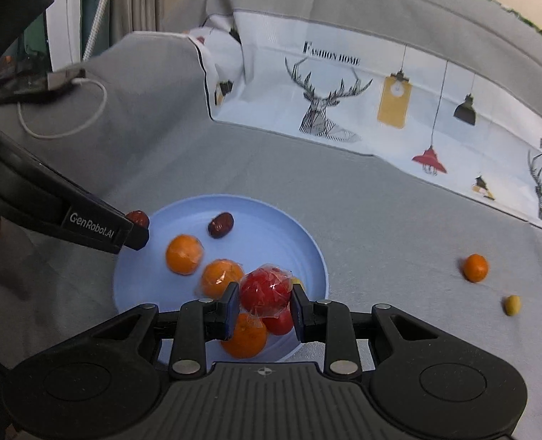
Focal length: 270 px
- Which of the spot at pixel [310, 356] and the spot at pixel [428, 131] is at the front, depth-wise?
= spot at pixel [310, 356]
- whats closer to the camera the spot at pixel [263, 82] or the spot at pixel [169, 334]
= spot at pixel [169, 334]
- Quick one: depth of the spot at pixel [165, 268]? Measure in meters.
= 0.250
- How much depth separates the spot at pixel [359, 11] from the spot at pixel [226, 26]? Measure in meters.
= 0.081
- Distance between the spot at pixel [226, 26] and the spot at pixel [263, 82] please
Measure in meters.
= 0.185
